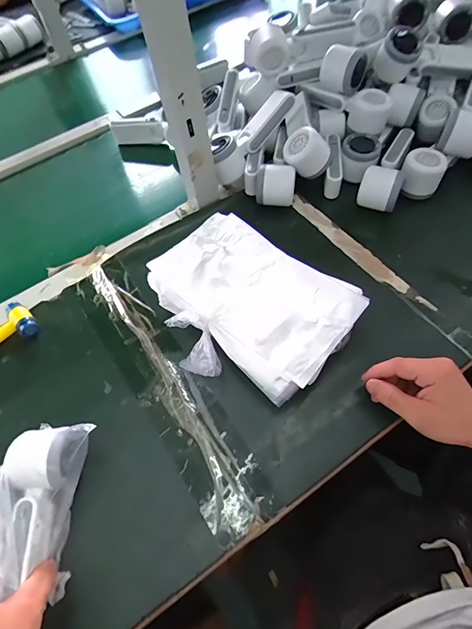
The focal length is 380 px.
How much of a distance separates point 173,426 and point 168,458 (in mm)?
36

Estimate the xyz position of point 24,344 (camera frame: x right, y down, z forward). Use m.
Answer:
(-0.281, 0.040, 0.511)

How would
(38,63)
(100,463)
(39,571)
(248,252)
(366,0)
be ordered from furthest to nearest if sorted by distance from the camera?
(38,63)
(366,0)
(248,252)
(100,463)
(39,571)

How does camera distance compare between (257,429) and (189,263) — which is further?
(189,263)

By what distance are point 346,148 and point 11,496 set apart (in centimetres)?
61.1

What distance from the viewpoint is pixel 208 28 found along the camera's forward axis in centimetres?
112.0

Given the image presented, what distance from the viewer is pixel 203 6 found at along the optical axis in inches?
37.58

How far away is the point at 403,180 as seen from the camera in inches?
21.90

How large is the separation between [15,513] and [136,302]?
268mm

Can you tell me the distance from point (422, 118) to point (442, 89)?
0.057 meters

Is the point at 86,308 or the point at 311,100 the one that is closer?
the point at 86,308

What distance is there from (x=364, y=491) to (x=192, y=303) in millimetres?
365

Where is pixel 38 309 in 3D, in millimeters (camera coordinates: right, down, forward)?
(-276, -7, 538)

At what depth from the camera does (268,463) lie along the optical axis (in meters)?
0.406

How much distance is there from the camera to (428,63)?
0.586 metres

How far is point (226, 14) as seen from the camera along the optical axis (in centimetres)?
108.2

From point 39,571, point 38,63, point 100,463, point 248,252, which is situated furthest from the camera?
point 38,63

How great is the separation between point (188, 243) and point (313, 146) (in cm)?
23.1

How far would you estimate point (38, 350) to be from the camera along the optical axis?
0.508 meters

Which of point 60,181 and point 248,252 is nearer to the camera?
point 248,252

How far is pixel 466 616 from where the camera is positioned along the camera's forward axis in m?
0.399

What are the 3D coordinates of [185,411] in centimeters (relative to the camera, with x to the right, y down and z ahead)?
(-5.8, 11.2, 44.3)

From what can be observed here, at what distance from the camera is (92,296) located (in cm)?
54.5
